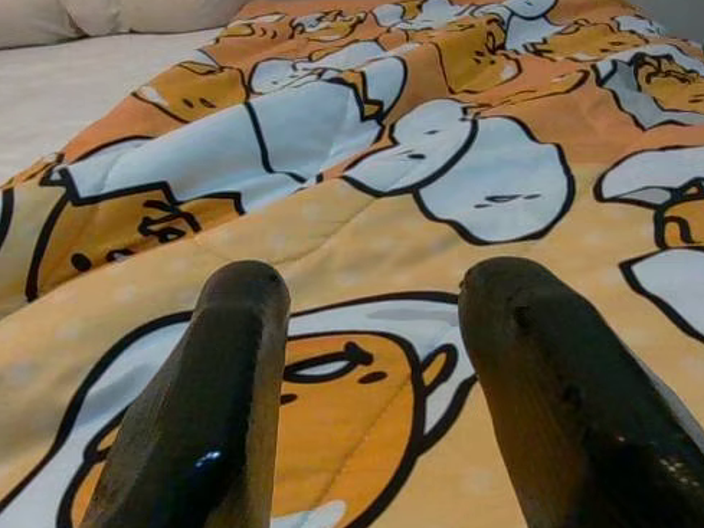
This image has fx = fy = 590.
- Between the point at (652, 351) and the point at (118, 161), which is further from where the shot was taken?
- the point at (118, 161)
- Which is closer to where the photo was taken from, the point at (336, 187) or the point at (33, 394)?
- the point at (33, 394)
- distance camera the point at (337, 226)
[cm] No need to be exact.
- ~34 centimetres
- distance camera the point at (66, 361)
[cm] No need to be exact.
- ~26 centimetres
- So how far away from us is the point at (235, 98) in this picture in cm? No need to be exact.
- ~71 centimetres
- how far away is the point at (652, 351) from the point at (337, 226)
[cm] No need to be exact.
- ~17 centimetres
